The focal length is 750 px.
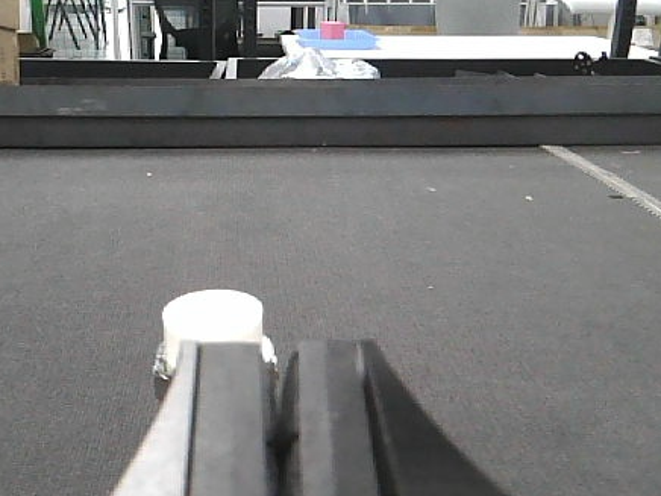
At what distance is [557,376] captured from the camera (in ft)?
1.528

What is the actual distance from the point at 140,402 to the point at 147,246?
235 millimetres

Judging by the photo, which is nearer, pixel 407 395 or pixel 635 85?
pixel 407 395

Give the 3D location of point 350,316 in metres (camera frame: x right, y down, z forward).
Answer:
(0.014, 0.048, 0.532)

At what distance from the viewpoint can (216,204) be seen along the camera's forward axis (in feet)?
2.446

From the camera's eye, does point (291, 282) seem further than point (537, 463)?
Yes

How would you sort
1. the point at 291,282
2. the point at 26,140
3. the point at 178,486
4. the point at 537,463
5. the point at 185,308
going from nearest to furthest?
1. the point at 178,486
2. the point at 185,308
3. the point at 537,463
4. the point at 291,282
5. the point at 26,140

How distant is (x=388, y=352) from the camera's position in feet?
1.604

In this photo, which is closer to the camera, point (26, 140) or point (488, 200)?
point (488, 200)

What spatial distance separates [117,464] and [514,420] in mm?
211

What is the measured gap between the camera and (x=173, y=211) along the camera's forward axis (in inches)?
28.37

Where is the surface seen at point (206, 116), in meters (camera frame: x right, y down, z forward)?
(-0.156, -0.167, 0.930)

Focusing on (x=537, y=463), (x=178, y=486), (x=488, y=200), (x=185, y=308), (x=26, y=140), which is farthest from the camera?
(x=26, y=140)

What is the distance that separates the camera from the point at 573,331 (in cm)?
52.0

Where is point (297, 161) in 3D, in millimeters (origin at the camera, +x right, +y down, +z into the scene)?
(-38, -102, 876)

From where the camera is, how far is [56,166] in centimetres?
84.6

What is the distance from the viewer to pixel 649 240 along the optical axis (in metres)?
0.679

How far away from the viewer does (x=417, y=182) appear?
817 mm

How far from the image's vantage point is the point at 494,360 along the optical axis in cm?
48.3

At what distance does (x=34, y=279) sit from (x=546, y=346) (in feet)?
1.230

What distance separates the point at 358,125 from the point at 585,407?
59.1 cm

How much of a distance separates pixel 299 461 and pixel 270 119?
0.884 meters

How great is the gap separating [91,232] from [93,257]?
0.057m
